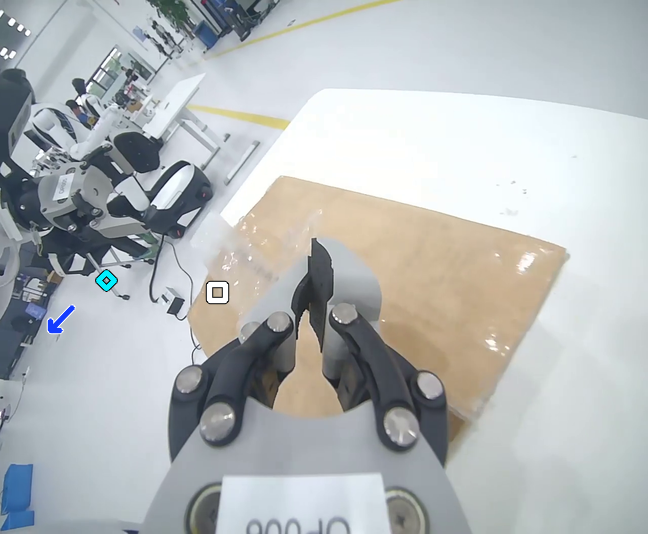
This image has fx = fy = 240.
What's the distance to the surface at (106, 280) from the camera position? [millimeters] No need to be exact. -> Looks like 2072 millimeters.
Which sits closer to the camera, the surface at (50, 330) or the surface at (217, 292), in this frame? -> The surface at (217, 292).
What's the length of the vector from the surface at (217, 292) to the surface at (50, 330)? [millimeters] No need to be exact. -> About 4785 millimeters.
